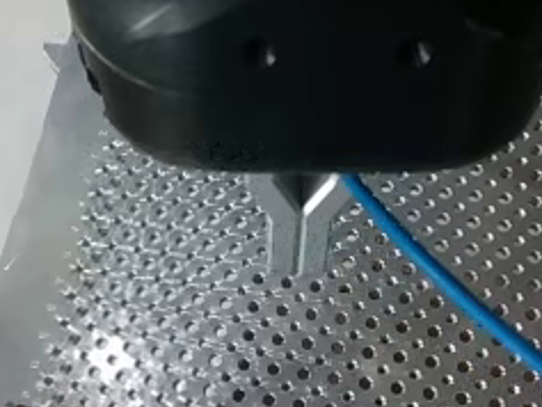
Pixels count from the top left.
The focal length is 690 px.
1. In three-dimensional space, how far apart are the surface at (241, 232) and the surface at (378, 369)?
13.3 cm
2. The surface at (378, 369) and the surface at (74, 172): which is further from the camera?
the surface at (74, 172)
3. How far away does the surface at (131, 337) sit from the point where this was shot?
47.4 cm
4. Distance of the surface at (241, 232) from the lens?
49.7 cm
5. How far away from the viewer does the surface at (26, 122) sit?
57.1 cm
